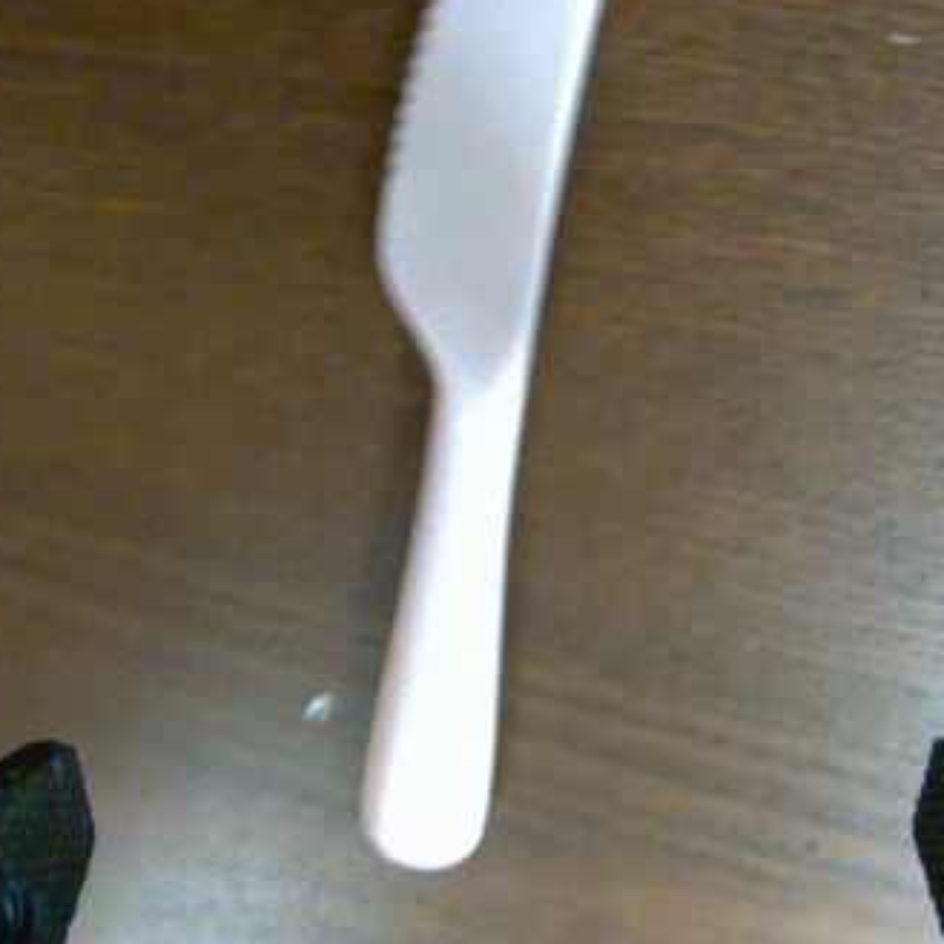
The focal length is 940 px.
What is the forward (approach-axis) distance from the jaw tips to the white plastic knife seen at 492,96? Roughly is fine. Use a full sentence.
The approach depth from the fingertips to the white plastic knife seen at 492,96 is about 6 cm.

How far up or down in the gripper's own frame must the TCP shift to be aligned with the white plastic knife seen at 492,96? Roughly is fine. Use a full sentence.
The TCP, moving up or down in the tool frame to center on the white plastic knife seen at 492,96, needs to go 6 cm up.

